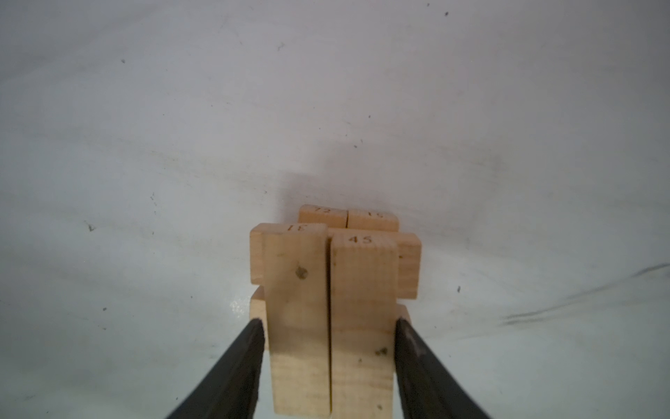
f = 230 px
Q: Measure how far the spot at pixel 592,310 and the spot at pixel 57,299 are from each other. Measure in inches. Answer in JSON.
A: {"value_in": 12.7}
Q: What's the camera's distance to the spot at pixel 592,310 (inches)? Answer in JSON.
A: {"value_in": 4.8}
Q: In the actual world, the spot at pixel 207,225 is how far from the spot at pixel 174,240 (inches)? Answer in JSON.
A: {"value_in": 1.0}
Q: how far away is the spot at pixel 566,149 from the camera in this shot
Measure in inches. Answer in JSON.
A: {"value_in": 4.4}
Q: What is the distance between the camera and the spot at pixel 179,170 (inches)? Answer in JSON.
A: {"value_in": 5.3}
